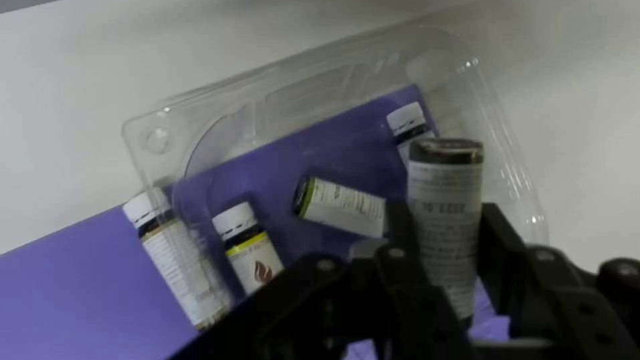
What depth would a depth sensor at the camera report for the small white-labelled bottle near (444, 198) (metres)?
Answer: 0.155
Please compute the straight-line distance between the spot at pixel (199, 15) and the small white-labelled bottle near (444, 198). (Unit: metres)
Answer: 0.206
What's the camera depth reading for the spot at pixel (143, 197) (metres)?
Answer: 0.258
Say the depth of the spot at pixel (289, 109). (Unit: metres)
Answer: 0.299
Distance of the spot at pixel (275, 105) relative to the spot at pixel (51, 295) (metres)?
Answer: 0.157
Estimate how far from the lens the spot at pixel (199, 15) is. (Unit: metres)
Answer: 0.295
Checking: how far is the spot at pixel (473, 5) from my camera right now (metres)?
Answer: 0.335
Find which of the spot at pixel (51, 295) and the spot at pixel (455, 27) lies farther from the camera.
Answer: spot at pixel (455, 27)
